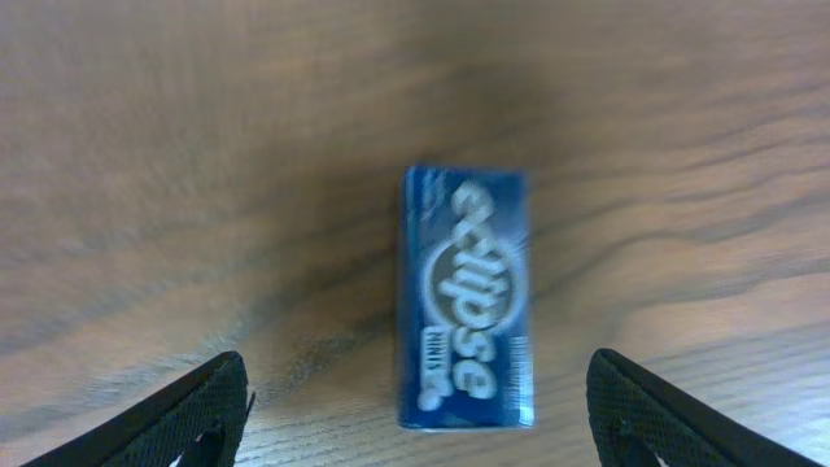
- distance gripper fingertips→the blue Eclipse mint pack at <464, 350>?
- 3.1 centimeters
